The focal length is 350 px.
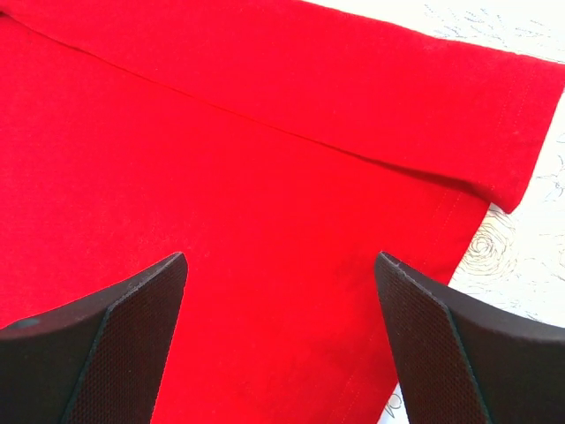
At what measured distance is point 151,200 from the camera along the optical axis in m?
0.228

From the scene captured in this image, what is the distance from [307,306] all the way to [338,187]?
2.69 inches

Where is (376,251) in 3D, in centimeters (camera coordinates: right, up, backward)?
(5.0, -1.9, -18.7)

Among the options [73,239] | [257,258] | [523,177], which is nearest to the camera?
[523,177]

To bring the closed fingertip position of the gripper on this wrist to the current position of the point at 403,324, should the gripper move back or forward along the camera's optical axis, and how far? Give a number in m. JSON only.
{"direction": "back", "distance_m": 0.034}

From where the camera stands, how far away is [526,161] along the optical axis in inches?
6.44

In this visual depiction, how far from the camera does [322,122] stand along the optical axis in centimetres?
20.0

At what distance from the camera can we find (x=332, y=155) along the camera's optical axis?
198 millimetres

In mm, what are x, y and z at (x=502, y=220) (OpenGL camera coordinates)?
(112, -2, -175)

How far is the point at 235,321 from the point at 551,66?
21.3 centimetres

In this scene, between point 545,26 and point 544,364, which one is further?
point 545,26

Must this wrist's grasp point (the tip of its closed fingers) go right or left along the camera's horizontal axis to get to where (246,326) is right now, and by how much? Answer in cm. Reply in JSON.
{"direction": "left", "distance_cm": 2.0}

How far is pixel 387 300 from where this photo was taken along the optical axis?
13.3 cm

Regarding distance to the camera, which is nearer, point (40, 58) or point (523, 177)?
point (523, 177)

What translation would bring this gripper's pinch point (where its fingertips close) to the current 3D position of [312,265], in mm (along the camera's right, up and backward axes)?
(18, -9, -46)

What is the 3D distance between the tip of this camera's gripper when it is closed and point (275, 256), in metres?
0.052

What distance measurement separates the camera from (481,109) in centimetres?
17.5

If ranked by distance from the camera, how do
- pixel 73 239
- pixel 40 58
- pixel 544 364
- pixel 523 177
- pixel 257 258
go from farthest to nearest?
pixel 40 58, pixel 73 239, pixel 257 258, pixel 523 177, pixel 544 364

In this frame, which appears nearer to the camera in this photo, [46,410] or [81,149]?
[46,410]

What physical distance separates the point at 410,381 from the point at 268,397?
0.109 m

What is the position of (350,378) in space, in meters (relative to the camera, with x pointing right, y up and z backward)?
(0.036, -0.086, -0.184)

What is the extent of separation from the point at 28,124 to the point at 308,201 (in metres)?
0.229

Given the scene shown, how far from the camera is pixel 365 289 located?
0.611 feet

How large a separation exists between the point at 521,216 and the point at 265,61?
16.8 centimetres

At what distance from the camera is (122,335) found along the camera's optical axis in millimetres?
92

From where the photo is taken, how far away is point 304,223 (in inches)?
7.83

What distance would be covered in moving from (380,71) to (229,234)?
5.05 inches
